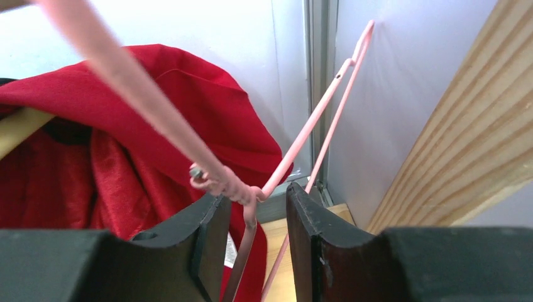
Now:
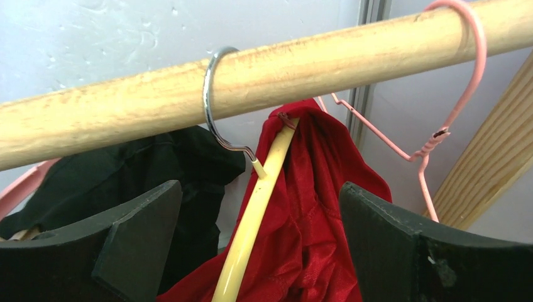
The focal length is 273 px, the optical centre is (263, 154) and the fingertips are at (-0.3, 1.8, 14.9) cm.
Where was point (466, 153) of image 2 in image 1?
[418, 147]
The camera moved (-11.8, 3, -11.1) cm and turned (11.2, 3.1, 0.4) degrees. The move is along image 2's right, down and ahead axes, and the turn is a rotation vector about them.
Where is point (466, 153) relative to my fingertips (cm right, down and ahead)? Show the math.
In image 1: (418, 147)
Lens distortion: small
With the camera's turn undone = (418, 147) rotated by (-11.2, -3.1, -0.4) degrees = (401, 199)
Shift in x = 401 − 466 = -65 px
Pixels from centre = 401 − 263 = 138 px
Depth = (focal length × move right − pixels from centre × move ahead) / shift = (273 × (-11.8) − 138 × (-11.1)) / (-65) = (-3221.4 − (-1531.8)) / (-65) = -1689.6 / (-65) = 26.0 cm
Right of the camera ≈ 19.7 cm
Down from the camera ≈ -0.1 cm
Offset = (right, down, depth) − fingertips = (19.7, -0.1, 26.0) − (-0.3, 1.8, 14.9) = (20.0, -1.9, 11.1) cm
If I closed now, would that point be between the fingertips? no
